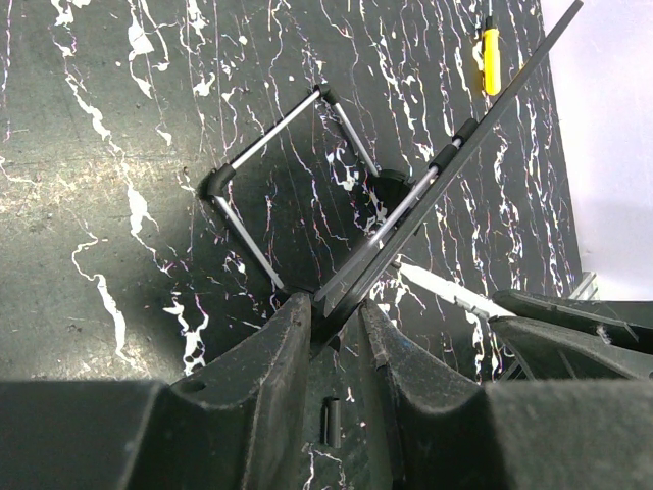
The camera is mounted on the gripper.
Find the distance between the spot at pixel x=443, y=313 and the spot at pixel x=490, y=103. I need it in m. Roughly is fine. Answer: 0.29 m
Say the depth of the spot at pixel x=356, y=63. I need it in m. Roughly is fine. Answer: 0.42 m
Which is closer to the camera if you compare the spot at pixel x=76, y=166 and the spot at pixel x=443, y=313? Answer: the spot at pixel x=76, y=166
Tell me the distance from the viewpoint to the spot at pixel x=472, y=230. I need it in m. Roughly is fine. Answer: 0.55 m
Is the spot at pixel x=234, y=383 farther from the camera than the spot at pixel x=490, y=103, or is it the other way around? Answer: the spot at pixel x=490, y=103
